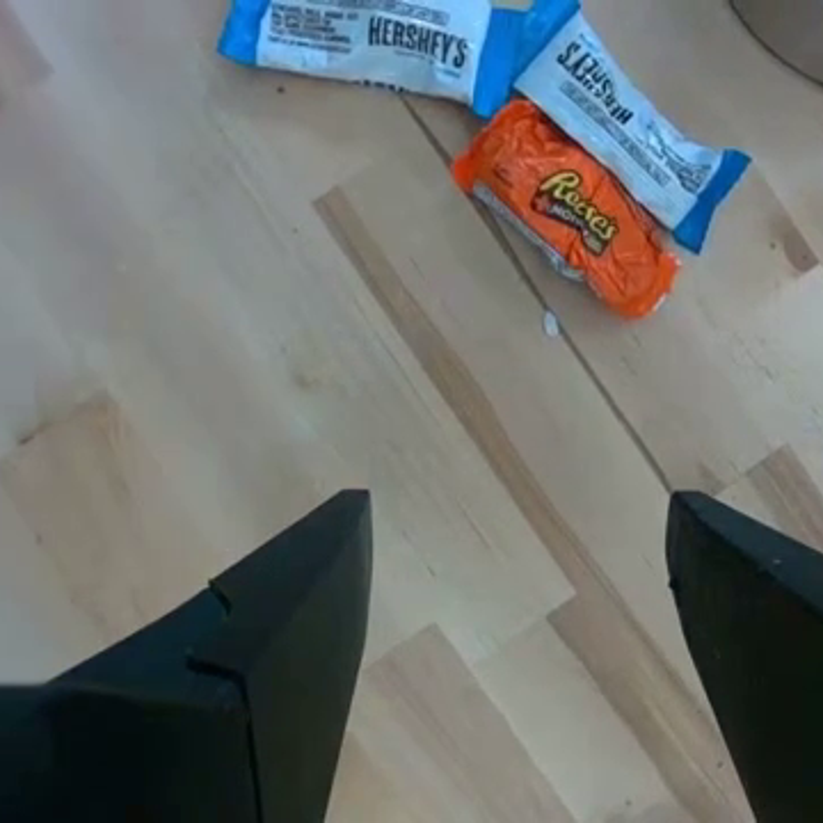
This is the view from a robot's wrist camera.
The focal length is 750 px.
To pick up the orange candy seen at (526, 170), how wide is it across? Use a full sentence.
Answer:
The orange candy seen at (526, 170) has a width of 3.1 cm.
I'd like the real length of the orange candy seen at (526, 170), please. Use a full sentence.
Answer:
The estimated length of the orange candy seen at (526, 170) is 7.6 cm.
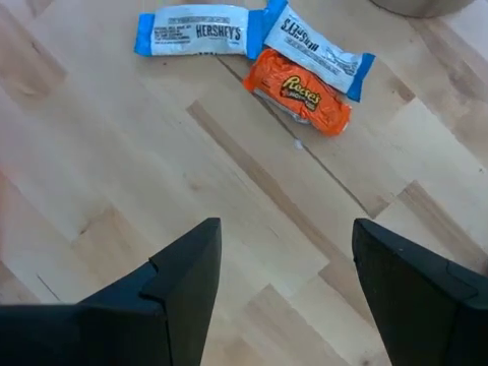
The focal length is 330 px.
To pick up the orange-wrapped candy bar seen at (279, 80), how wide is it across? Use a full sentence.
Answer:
The orange-wrapped candy bar seen at (279, 80) has a width of 3.1 cm.
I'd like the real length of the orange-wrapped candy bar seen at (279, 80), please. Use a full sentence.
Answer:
The estimated length of the orange-wrapped candy bar seen at (279, 80) is 7.7 cm.
